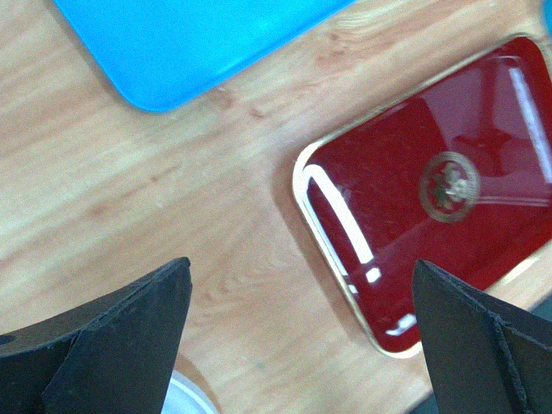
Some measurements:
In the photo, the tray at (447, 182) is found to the right of the gripper.
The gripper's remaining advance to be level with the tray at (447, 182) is 142 mm.
